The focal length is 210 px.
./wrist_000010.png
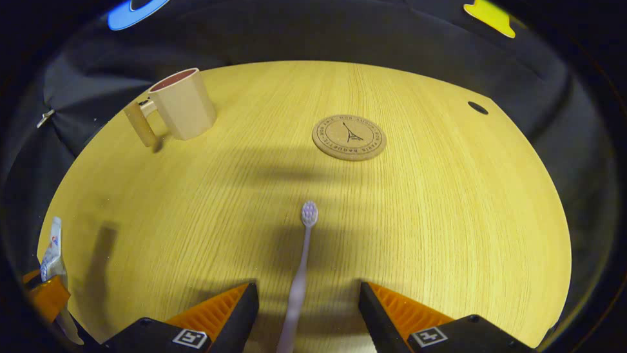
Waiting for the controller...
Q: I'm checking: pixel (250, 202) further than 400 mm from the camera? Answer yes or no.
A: No.
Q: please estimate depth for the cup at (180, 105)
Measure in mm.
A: 219 mm.
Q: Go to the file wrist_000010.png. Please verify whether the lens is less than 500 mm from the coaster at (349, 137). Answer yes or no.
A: Yes.
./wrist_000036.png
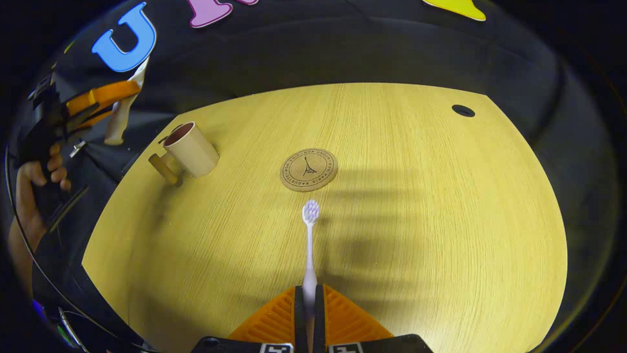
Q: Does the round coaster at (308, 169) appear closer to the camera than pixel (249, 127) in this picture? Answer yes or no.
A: Yes.
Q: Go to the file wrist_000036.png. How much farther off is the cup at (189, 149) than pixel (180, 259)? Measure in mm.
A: 73 mm.
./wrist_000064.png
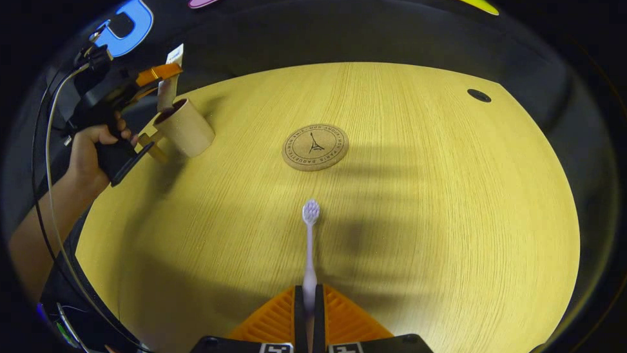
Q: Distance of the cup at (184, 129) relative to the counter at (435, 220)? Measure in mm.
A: 385 mm.
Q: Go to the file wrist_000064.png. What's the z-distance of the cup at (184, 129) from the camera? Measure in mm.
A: 293 mm.
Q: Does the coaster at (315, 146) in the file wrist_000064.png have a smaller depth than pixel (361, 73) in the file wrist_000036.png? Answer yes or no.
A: Yes.
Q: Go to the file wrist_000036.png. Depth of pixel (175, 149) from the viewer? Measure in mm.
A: 316 mm.
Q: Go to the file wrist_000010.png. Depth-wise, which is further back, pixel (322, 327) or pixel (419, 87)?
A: Pixel (419, 87).
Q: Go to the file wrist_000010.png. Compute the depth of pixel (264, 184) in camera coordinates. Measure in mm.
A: 211 mm.
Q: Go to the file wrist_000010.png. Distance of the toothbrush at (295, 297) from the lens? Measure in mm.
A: 137 mm.
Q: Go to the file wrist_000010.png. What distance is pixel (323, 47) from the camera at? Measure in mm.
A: 418 mm.
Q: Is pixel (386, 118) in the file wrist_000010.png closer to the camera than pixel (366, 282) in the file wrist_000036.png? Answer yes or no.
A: No.
